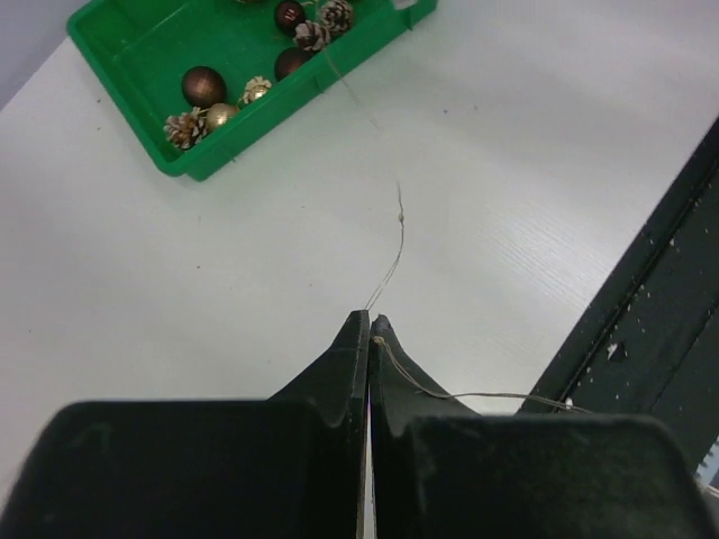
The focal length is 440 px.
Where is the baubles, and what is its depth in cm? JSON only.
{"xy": [205, 85], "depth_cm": 47.2}
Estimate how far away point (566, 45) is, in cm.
47.5
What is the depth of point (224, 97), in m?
0.49
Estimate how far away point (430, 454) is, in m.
0.03
